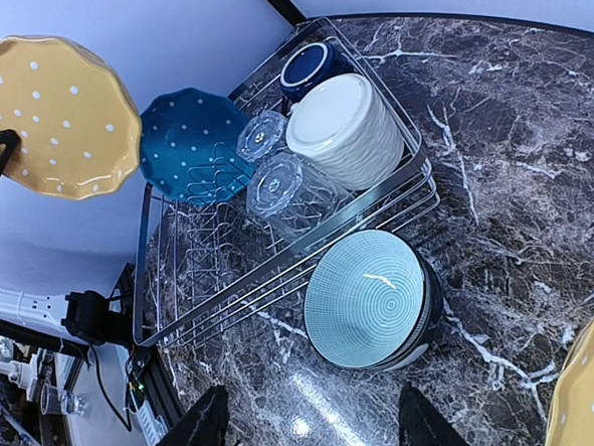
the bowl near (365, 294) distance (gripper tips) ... 19.7 cm
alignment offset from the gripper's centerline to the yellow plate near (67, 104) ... left by 21.7 cm / up by 8.5 cm
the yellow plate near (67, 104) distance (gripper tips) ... 30.6 cm
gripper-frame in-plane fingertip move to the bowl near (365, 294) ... right by 4.4 cm / down by 8.5 cm
